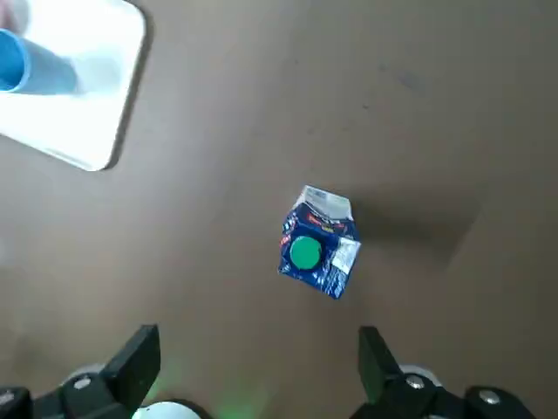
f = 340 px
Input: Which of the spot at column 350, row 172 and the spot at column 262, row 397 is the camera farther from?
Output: The spot at column 262, row 397
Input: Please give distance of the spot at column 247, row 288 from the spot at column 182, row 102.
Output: ~32.0 centimeters
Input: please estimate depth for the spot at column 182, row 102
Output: ~52.6 centimeters
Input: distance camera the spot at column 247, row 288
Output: ~57.4 centimeters
